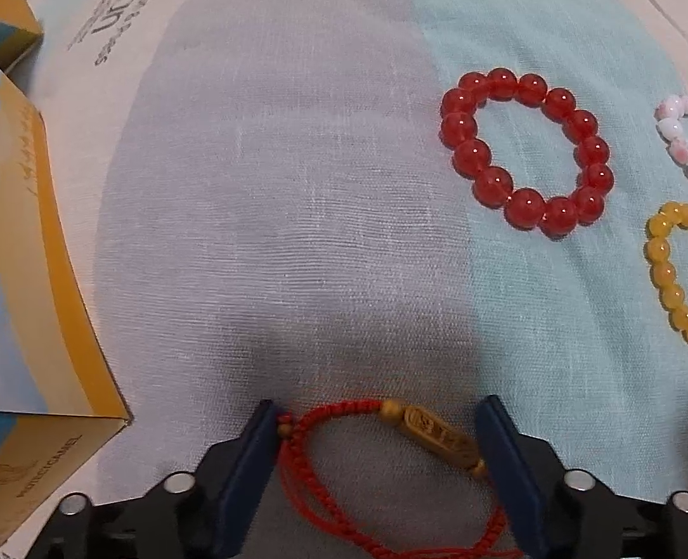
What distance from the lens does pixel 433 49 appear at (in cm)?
15.4

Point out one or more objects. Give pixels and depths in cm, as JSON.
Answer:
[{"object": "striped cloth", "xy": [319, 183], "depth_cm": 13.8}, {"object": "gold barrel bead", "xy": [436, 436], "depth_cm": 10.6}]

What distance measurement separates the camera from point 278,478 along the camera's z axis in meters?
0.11

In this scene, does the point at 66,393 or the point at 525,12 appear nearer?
the point at 66,393

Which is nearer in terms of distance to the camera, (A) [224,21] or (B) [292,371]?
(B) [292,371]

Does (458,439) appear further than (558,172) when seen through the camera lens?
No

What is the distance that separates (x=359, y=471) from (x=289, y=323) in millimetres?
52

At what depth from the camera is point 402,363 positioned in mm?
117

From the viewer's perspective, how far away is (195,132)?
155mm

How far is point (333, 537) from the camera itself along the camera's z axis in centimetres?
10.4

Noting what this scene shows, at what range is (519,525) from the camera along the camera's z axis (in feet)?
0.22

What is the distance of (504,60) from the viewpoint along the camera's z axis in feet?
0.49

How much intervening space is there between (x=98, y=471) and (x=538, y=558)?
0.15 m

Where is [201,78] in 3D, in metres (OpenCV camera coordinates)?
(-0.072, -0.100, 0.167)

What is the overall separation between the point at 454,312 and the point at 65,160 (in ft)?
0.69

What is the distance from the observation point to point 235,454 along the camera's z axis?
86mm

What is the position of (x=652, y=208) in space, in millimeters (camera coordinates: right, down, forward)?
(122, -32, 120)

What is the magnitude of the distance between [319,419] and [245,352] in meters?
0.03
